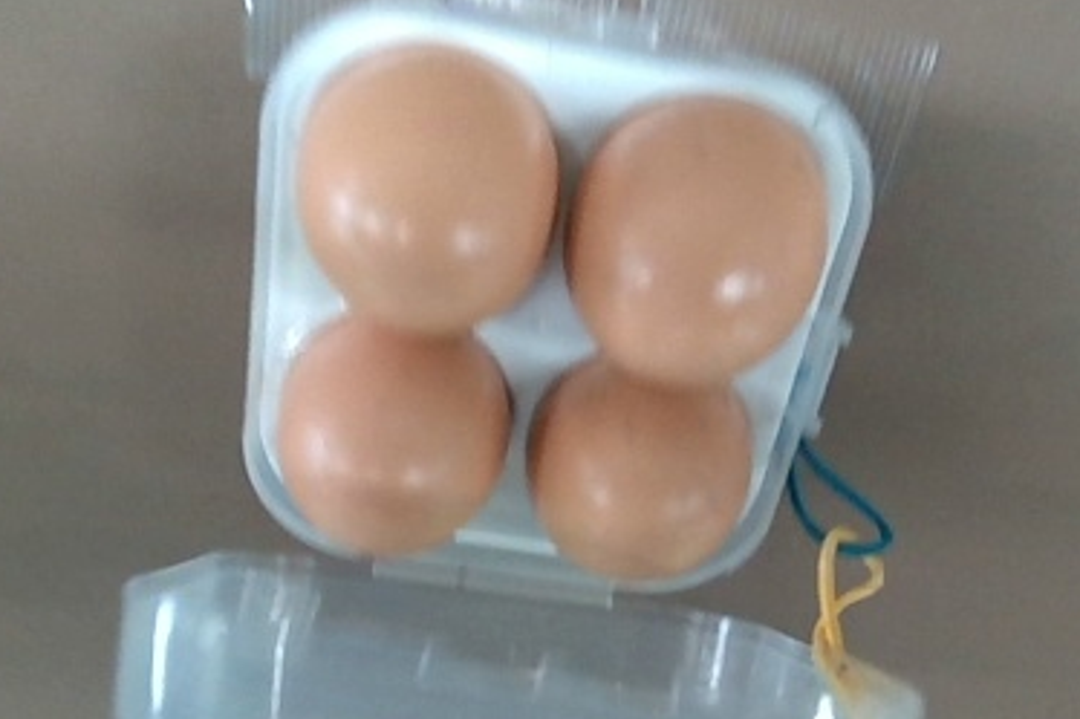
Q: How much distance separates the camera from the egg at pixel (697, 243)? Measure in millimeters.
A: 177 millimeters
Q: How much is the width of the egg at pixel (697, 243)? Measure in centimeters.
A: 4.2 centimeters
